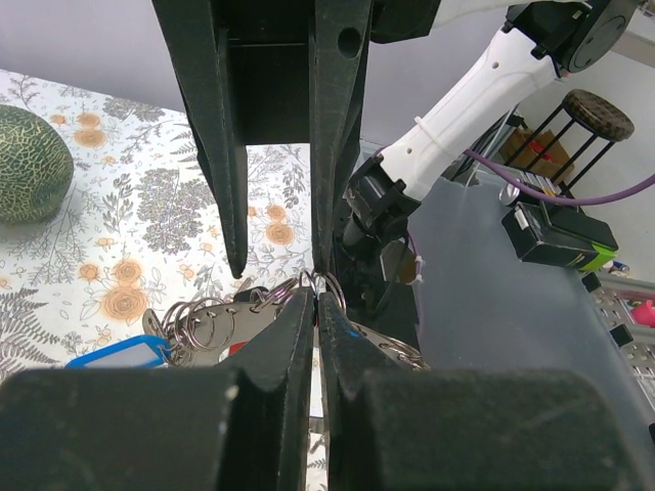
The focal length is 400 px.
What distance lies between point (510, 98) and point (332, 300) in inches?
15.01

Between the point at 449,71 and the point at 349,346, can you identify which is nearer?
the point at 349,346

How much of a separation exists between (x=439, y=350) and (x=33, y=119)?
540 mm

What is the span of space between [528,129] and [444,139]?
7.664 feet

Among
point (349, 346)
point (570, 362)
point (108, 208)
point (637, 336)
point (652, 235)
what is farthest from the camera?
point (652, 235)

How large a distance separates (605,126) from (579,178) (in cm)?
69.0

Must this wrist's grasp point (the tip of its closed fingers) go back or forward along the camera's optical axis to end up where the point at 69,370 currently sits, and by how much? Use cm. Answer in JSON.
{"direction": "back", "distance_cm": 11.6}

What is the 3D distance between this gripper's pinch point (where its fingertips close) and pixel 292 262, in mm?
396

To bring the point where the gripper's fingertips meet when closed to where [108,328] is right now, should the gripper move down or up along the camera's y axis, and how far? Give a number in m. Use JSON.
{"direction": "down", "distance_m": 0.064}

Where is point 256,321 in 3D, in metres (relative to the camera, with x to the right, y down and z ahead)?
(-0.072, 0.083, 0.459)

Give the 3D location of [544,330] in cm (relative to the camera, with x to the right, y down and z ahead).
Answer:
(35.3, 12.8, 62.4)

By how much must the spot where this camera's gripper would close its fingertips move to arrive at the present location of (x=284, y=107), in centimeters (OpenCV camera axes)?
(-1.4, -7.9, 2.4)

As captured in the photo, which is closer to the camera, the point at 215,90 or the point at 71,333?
the point at 215,90

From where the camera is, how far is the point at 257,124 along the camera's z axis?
0.18 meters

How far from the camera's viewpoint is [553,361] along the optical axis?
1.929 ft

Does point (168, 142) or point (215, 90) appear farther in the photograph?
point (168, 142)

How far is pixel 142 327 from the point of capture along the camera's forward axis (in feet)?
1.38

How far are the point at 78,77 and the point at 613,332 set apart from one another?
98.5cm

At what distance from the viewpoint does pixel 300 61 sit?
0.16m

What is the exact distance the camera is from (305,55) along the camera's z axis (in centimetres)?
15.5

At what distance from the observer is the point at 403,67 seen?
26.82 inches

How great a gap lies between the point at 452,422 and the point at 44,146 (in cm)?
48.0

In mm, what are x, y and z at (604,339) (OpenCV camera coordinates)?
(471, 149, 656)

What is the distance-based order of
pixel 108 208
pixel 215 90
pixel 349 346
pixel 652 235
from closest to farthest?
1. pixel 349 346
2. pixel 215 90
3. pixel 108 208
4. pixel 652 235

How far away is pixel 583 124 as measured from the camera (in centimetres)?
169.8

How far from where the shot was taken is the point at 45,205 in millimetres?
420

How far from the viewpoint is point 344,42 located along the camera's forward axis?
13.6 centimetres
